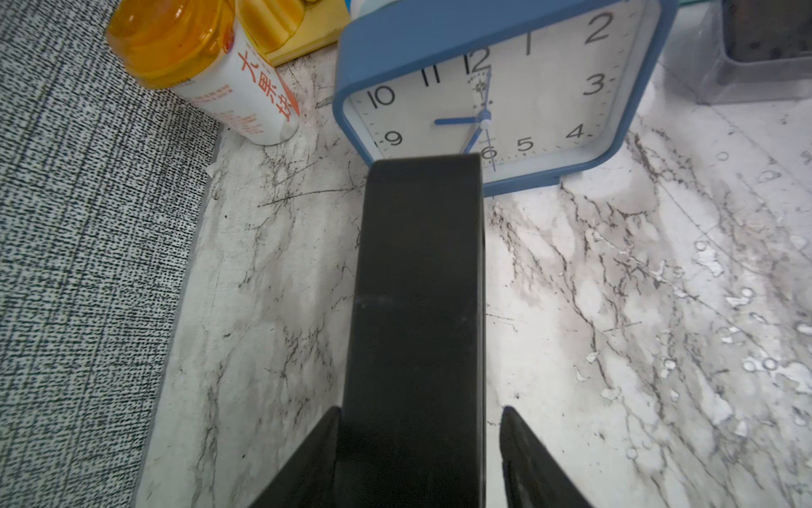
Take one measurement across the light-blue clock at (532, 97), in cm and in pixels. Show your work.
Actual span ≈ 14.2 cm
Edges: (334, 97), (640, 97)
Span in the image = 640 − 334 = 306 px
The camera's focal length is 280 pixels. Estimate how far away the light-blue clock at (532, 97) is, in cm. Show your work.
Depth = focal length × actual span / span in the image = 280 × 14.2 / 306 = 13.0 cm
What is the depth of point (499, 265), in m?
0.19
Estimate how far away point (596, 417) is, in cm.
15.4
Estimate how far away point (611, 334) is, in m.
0.16
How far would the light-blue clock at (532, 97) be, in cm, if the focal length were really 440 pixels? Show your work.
Depth = focal length × actual span / span in the image = 440 × 14.2 / 306 = 20.4 cm
